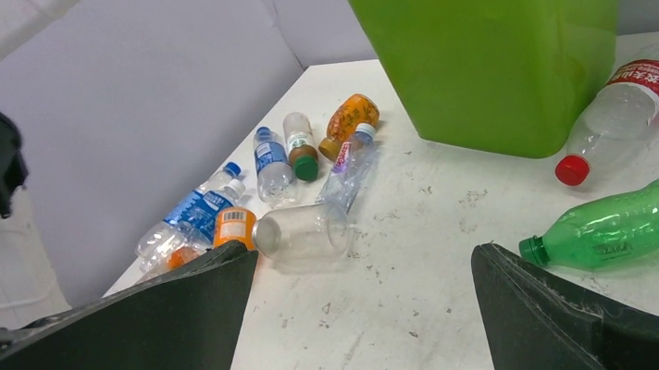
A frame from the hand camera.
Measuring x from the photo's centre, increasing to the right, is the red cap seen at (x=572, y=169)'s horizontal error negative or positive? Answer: positive
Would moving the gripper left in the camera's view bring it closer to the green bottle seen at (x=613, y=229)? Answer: no
